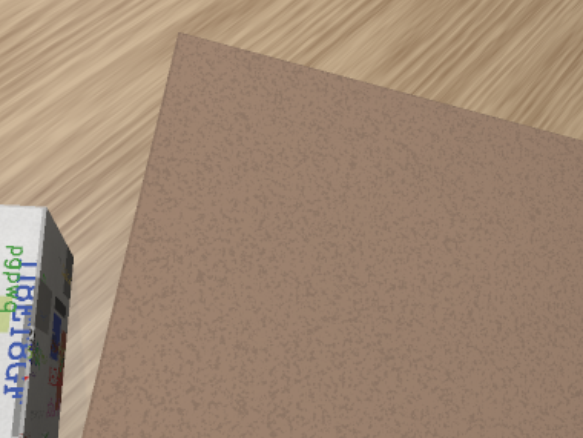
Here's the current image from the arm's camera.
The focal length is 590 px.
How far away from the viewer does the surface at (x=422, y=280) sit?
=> 161 mm.
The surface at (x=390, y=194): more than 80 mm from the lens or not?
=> Yes.
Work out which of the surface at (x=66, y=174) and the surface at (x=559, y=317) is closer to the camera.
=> The surface at (x=559, y=317).
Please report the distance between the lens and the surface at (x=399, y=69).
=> 264 mm.
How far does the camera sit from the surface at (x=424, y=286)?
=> 161 mm.
